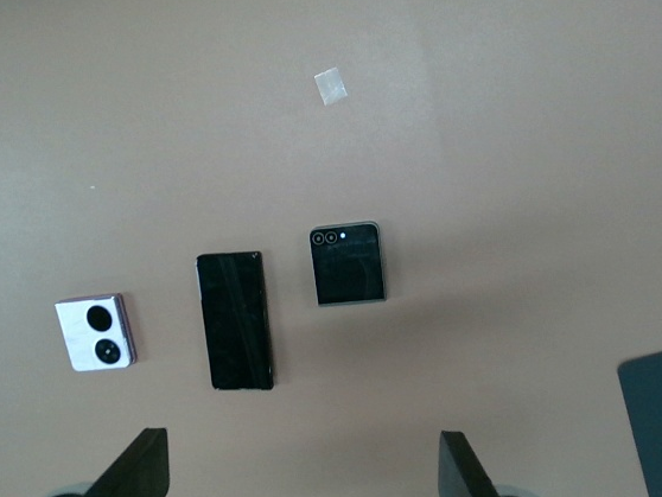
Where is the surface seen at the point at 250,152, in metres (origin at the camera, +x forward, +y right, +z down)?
(0.476, -0.082, -0.098)

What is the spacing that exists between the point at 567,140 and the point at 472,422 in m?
0.308

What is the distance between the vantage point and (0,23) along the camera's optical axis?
1.583 feet

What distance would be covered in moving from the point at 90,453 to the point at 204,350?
0.712ft

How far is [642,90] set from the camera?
1.379 feet

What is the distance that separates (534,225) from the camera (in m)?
0.453

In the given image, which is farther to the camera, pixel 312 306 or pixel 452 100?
pixel 312 306

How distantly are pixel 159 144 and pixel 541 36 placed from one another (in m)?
0.386

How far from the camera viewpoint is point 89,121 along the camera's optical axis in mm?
491

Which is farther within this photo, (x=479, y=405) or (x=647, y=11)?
(x=479, y=405)

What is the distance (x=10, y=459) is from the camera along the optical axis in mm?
584

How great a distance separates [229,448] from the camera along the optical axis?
21.28 inches

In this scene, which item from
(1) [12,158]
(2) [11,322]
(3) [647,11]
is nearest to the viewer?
(3) [647,11]

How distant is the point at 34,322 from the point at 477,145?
1.766ft

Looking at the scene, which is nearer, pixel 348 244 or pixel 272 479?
pixel 348 244

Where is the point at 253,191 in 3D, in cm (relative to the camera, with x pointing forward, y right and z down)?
(48.4, -8.1, -5.9)

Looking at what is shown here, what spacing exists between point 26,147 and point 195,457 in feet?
1.323

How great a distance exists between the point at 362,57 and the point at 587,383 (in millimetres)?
404

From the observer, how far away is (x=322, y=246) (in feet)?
1.550

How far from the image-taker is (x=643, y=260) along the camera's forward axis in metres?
0.446

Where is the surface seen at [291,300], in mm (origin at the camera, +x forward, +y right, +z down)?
(500, -43, 57)

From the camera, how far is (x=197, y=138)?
48.0 centimetres

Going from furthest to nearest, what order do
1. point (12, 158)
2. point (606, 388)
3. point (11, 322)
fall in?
1. point (11, 322)
2. point (12, 158)
3. point (606, 388)
